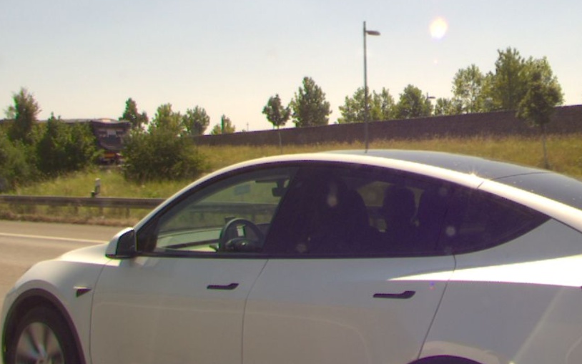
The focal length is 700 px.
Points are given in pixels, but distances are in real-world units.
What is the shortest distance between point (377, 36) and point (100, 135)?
2271 cm

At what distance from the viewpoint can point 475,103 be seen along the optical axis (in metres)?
66.1

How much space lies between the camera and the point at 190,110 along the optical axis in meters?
79.8

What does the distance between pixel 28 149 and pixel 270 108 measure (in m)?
18.6

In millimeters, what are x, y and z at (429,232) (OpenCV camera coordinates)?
(657, 229, 3268)

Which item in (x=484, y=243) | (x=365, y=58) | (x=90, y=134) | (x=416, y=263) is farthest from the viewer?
(x=90, y=134)

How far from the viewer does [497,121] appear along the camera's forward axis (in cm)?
4449

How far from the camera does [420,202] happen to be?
3.20 m

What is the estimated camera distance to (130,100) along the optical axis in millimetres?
69573

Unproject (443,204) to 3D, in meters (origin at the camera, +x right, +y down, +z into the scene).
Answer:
(0.69, 0.10, 3.11)

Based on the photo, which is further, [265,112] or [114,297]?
[265,112]

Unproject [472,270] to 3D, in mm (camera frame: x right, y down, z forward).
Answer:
(1003, 474, 3777)

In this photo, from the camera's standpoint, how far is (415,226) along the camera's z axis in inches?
127

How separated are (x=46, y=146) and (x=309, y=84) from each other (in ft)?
104

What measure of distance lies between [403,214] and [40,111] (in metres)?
40.5

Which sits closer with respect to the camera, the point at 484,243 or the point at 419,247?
the point at 419,247

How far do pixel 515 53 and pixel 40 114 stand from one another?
95.0 feet

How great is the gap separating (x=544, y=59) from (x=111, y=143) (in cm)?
4554

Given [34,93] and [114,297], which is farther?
[34,93]

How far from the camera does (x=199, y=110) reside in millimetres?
79947

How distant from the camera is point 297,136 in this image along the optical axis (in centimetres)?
6204

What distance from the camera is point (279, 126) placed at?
52078 mm

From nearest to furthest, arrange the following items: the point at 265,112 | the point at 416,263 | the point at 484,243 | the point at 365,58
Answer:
the point at 416,263 < the point at 484,243 < the point at 365,58 < the point at 265,112
